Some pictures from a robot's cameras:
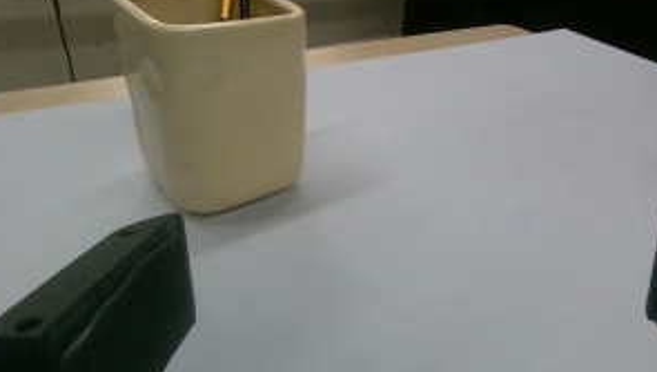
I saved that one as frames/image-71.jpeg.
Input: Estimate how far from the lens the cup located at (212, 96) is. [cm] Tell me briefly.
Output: About 24.4cm from the camera.
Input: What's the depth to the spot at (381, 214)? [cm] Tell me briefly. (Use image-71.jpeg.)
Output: That's 29.7cm.
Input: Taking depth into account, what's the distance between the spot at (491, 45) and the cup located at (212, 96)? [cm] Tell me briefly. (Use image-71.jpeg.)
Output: approx 44.8cm
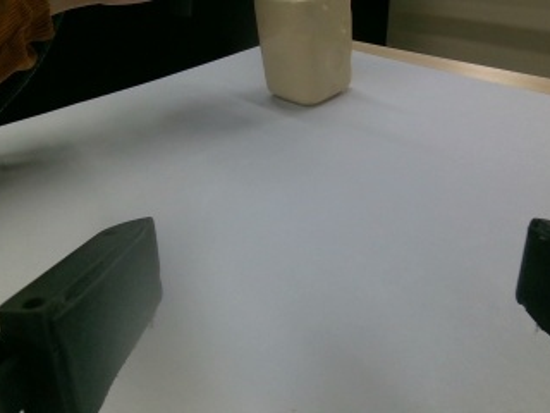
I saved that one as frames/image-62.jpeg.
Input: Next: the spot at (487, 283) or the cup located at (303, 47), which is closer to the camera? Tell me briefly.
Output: The spot at (487, 283) is closer to the camera.
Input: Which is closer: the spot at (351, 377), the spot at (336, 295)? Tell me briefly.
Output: The spot at (351, 377), it seems.
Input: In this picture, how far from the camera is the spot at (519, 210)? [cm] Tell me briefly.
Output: Maybe 24.2cm.
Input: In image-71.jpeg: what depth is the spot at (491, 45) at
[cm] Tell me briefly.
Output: The camera is 58.7cm from the spot at (491, 45).
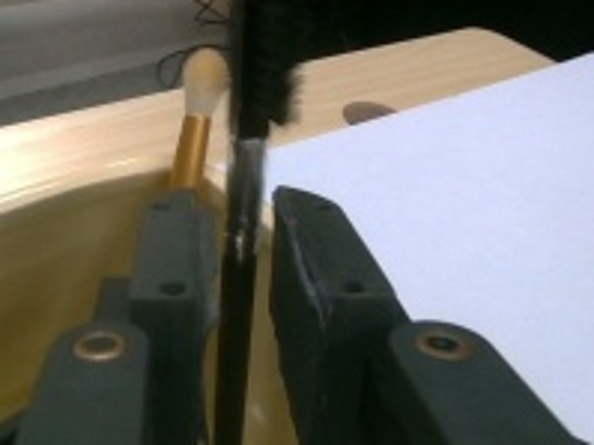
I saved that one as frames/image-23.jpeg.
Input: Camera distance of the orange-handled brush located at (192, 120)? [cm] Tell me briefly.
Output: About 13.3cm from the camera.
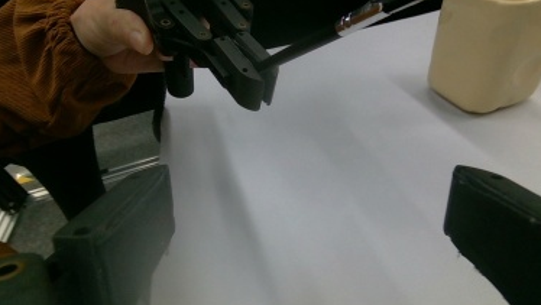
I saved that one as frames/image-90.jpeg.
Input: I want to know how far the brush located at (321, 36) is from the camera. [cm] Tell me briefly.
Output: Somewhere near 12.5cm.
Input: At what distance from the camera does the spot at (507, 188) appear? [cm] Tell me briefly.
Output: Its depth is about 7.4cm.
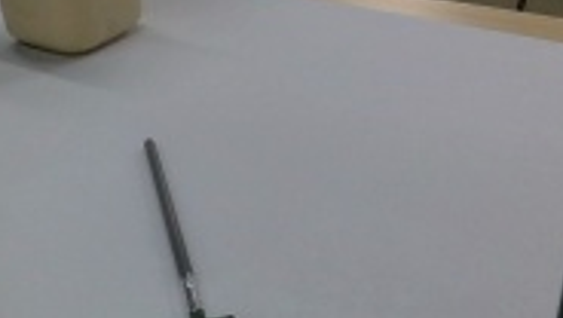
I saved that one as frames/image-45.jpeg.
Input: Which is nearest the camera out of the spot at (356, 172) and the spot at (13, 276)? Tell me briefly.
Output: The spot at (13, 276), by the look of it.
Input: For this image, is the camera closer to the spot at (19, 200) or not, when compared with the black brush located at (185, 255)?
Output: no
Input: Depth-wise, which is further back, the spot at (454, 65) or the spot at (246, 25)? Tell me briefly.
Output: The spot at (246, 25) is further.
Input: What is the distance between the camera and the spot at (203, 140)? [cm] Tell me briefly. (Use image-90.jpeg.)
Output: Roughly 34.6cm from the viewpoint.
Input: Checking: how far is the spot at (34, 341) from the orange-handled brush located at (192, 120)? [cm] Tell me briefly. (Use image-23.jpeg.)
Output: Around 5.9cm, point to point.
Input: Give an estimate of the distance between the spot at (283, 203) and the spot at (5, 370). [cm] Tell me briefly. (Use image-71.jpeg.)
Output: Roughly 24.4cm.
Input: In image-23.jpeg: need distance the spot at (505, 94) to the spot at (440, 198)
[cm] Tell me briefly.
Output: About 16.5cm apart.
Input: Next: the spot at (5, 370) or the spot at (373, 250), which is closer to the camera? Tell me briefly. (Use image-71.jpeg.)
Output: The spot at (5, 370), I think.
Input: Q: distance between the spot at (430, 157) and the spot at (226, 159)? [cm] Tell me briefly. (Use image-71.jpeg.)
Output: Roughly 16.0cm in a straight line.
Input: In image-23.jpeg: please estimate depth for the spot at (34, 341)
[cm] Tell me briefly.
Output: It's about 13.4cm away.
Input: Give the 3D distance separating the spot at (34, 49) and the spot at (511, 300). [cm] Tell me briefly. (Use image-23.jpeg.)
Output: Roughly 149.2cm in a straight line.
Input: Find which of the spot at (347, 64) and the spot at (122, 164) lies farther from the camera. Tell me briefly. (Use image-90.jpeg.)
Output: My answer is the spot at (122, 164).
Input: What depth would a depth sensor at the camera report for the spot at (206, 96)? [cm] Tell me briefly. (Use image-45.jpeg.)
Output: Roughly 39.7cm.
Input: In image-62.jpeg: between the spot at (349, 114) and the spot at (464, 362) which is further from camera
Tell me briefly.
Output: My answer is the spot at (349, 114).
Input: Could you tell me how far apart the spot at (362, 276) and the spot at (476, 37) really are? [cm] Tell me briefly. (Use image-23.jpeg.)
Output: Roughly 58.9cm.
